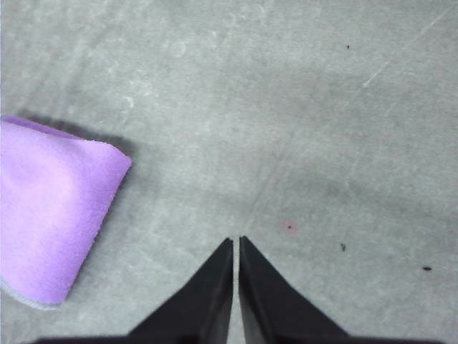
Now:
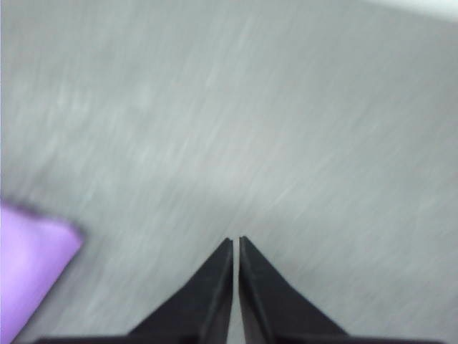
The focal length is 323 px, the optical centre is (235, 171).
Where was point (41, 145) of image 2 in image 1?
[67, 45]
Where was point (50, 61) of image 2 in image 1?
out of view
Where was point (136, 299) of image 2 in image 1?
[200, 217]
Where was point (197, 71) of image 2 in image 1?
out of view
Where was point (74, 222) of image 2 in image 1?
[118, 137]
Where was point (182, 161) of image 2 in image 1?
[233, 43]
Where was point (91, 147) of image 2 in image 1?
[121, 38]
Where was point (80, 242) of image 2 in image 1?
[129, 159]
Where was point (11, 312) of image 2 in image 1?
[71, 239]
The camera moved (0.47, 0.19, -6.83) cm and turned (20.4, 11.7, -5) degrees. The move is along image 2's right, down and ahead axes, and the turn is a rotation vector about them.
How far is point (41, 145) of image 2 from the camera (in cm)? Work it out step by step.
Match in image 1: (67, 45)
Lens distortion: small
Without the rotation = (67, 45) rotated by (-20.4, -11.7, 5) degrees = (-1, 141)
Parallax in x = -1 − 41 = -42 px
Pixels from centre = -1 − 235 = -236 px
Depth = (focal length × move right − pixels from centre × move ahead) / parallax = (323 × 0.47 − (-236) × (-6.83)) / (-42) = (151.81 − 1611.88) / (-42) = -1460.07 / (-42) = 34.8 cm
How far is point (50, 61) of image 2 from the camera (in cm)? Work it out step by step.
Match in image 1: out of view, so can't triangulate
Depth by eye ≈ 41.3 cm
